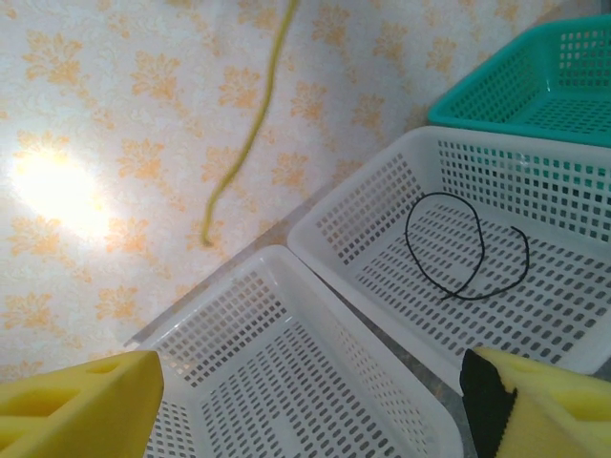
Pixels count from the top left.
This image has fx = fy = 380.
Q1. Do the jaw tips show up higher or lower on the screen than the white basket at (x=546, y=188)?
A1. The jaw tips are lower in the picture.

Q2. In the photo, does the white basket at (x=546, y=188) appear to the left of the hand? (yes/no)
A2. No

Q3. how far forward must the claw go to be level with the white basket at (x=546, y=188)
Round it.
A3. Depth-wise, along the approach, the white basket at (x=546, y=188) lies in front of the fingers by 13 inches.

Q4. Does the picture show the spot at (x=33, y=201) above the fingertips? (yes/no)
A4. Yes.

